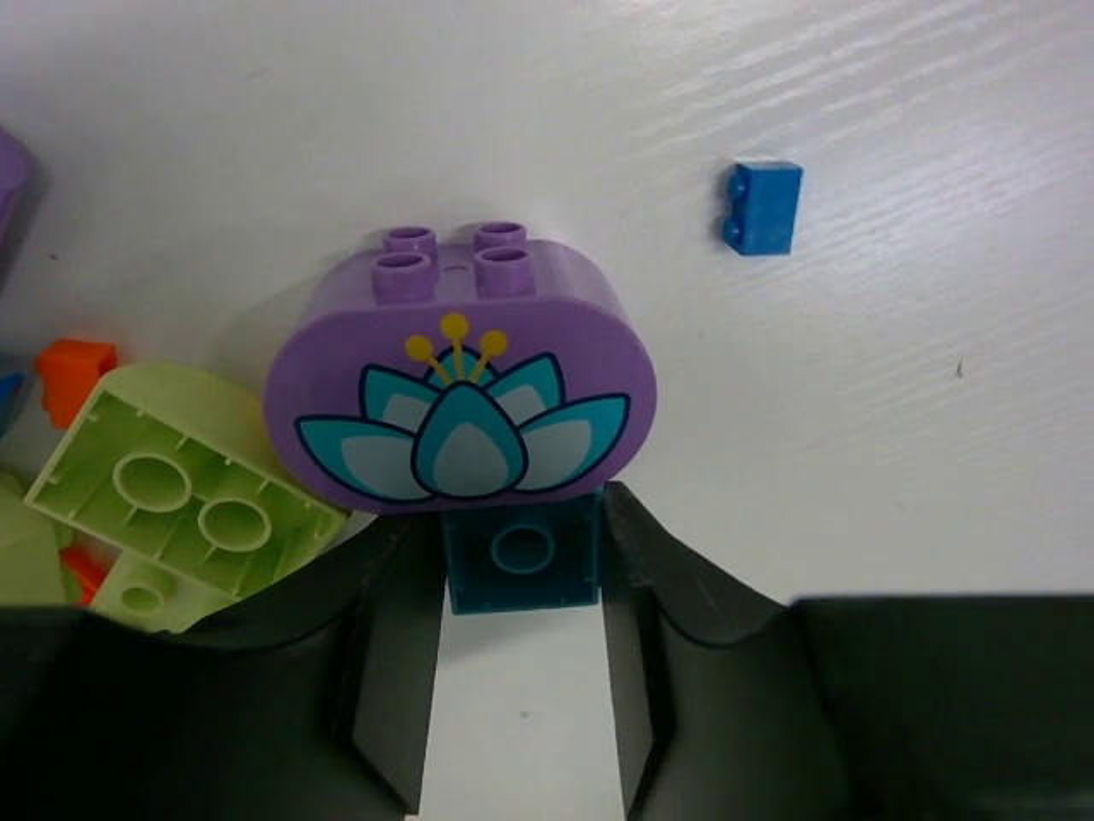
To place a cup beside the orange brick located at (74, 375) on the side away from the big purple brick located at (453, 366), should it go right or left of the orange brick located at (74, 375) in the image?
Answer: left
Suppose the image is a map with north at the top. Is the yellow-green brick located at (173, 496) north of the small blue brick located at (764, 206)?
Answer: no
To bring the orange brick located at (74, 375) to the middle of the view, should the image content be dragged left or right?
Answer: right
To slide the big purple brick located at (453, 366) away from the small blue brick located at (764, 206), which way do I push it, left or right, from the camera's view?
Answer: left
